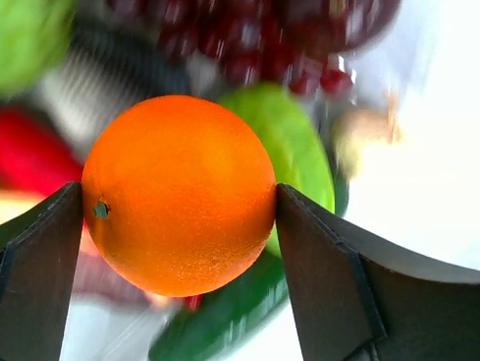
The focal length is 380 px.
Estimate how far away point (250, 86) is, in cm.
20.7
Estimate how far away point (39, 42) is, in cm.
14.7
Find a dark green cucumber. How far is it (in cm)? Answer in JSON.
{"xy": [231, 312], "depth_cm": 22.6}
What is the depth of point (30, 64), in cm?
15.1
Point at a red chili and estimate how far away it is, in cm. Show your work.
Position in the image: (20, 150)
Edges: (6, 182), (46, 127)
Apparent size = √((46 − 6)² + (182 − 127)²) = 68 px
Real size ≈ 3.7 cm
Distance from the camera = focal length × real size ÷ apparent size = 380 × 3.7 ÷ 68 = 20.7 cm
